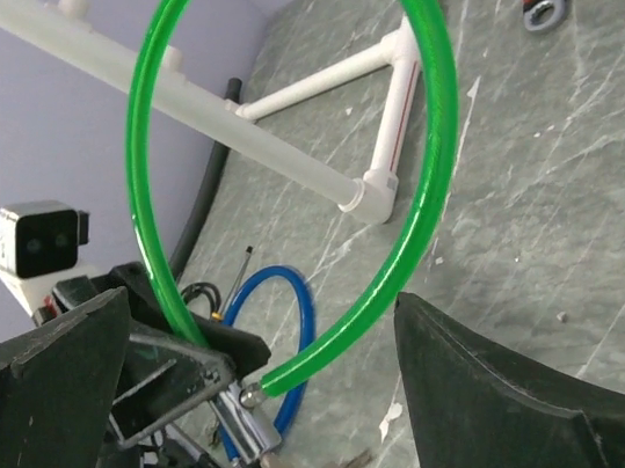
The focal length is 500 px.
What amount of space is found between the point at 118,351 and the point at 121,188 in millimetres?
713

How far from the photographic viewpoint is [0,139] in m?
0.69

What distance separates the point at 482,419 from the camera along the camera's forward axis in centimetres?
8.4

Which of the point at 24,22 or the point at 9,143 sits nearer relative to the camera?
the point at 24,22

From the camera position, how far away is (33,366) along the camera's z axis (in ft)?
0.29

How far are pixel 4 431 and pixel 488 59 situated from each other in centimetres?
47.9

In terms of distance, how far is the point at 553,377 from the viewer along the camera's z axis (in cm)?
8.6

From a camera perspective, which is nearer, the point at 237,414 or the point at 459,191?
the point at 237,414

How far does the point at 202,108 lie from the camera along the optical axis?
36.9cm

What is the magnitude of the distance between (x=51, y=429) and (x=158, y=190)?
0.77 meters

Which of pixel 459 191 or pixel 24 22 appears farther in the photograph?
pixel 459 191

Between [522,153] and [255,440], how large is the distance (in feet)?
0.97

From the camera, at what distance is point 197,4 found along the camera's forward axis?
0.87m

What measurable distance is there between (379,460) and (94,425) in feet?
1.07

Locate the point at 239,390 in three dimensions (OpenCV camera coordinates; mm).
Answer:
(-37, 78, 246)

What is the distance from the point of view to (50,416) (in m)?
0.09

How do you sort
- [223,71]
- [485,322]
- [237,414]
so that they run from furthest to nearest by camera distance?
[223,71] → [485,322] → [237,414]

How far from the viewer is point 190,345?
24.8 centimetres

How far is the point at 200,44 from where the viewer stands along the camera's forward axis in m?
0.88

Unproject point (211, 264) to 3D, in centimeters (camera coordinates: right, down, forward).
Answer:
(-15.2, 4.6, 74.4)

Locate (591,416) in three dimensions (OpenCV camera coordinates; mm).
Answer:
(31, 21, 58)

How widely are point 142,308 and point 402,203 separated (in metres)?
0.28

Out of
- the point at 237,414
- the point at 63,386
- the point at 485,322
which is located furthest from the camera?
the point at 485,322
